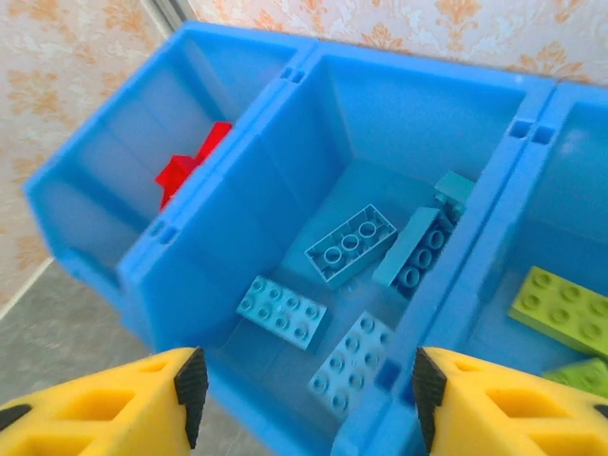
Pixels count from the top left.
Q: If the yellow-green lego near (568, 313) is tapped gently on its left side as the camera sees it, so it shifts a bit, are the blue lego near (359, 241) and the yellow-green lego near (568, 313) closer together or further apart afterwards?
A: further apart
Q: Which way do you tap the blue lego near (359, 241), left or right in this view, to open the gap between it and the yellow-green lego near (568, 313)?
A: left
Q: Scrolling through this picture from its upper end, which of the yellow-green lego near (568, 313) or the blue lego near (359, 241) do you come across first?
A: the blue lego
